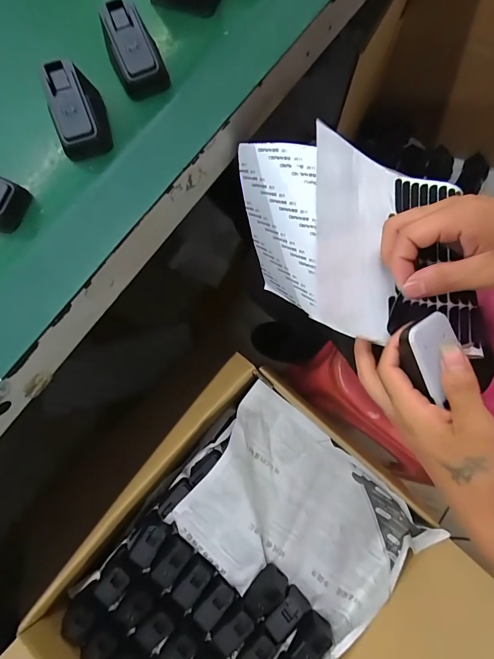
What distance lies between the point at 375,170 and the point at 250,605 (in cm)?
61.1

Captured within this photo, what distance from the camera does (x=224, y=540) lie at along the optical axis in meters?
0.537

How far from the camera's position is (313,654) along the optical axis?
487 mm

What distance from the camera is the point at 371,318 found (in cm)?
28.3

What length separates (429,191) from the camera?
1.094 feet

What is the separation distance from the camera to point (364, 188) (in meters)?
0.305

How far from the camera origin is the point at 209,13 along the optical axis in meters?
0.358

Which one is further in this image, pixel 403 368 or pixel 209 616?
pixel 209 616

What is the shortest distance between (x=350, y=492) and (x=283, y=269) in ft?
1.286

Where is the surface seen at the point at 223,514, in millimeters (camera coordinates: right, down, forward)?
(-36, 284, 530)

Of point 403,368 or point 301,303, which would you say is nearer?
point 403,368

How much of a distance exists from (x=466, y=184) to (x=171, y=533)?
1094 mm

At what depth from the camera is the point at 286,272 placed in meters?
0.372

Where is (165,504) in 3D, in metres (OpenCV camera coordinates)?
(-0.136, 0.294, 0.579)

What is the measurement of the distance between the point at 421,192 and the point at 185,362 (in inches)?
32.07

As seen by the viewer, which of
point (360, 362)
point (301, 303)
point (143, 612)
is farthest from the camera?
point (143, 612)

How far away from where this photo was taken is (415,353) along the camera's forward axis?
25.3 centimetres

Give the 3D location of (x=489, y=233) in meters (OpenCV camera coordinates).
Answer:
(0.166, -0.065, 0.233)

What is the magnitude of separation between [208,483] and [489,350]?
0.408 meters

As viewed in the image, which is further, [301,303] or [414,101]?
[414,101]

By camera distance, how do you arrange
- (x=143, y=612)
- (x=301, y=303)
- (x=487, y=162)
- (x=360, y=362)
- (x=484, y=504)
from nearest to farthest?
(x=484, y=504)
(x=360, y=362)
(x=301, y=303)
(x=143, y=612)
(x=487, y=162)

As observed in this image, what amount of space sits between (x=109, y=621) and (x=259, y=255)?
0.584 metres

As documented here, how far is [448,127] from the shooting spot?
2.855ft
